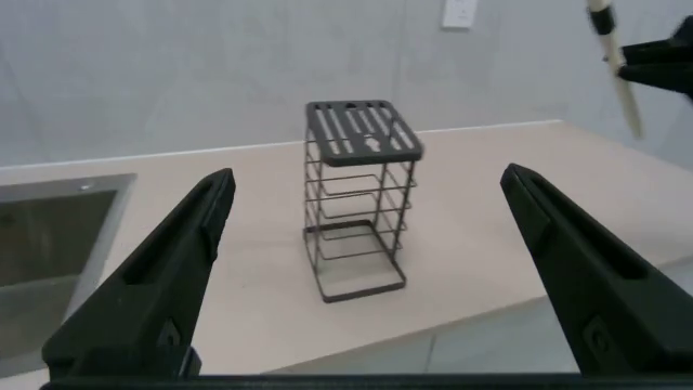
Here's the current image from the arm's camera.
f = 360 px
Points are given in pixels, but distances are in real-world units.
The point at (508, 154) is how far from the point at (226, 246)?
About 0.737 m.

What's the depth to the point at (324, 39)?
About 0.786 m.

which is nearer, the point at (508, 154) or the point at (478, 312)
The point at (478, 312).

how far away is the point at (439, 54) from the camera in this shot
About 0.896 m.

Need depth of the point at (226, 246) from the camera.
About 0.526 m.

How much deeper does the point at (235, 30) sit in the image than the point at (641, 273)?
About 0.636 m.

